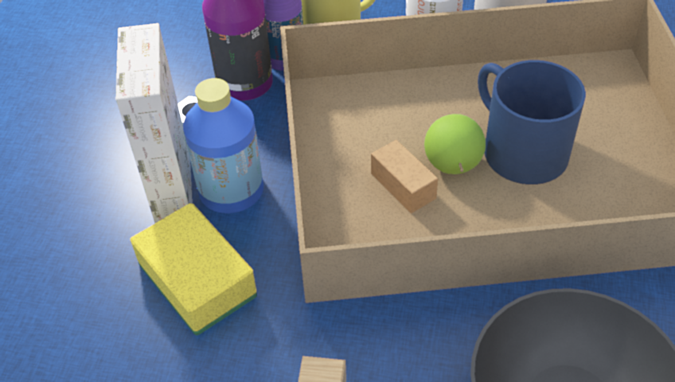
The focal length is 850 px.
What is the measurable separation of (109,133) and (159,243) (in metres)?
0.20

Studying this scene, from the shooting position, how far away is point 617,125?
89.3 centimetres

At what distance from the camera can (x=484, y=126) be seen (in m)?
0.90

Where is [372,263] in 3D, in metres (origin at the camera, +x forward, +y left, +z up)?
(0.730, -0.030, -0.062)

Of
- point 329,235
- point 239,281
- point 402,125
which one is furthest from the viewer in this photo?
point 402,125

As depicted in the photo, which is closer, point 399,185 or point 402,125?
point 399,185

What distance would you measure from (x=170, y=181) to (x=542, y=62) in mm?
375

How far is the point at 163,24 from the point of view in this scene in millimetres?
1032

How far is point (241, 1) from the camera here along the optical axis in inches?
33.66

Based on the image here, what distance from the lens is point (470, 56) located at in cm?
95.5

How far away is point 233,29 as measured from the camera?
0.86 meters

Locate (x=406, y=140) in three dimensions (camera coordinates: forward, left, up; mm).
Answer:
(888, -72, 53)

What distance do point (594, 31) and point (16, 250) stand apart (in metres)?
0.65

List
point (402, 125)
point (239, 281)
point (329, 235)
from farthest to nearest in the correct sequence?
point (402, 125), point (329, 235), point (239, 281)

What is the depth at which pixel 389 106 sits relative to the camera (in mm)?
922

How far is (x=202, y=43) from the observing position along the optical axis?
1.01 metres

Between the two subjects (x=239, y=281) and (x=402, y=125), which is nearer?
(x=239, y=281)

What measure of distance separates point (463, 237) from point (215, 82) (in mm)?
259

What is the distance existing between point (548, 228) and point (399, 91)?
28.3 cm

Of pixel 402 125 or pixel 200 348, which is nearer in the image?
pixel 200 348

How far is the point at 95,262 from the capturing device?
2.632ft

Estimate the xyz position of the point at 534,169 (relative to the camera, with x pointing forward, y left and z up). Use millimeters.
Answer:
(827, -191, 20)

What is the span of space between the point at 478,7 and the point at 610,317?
432 millimetres
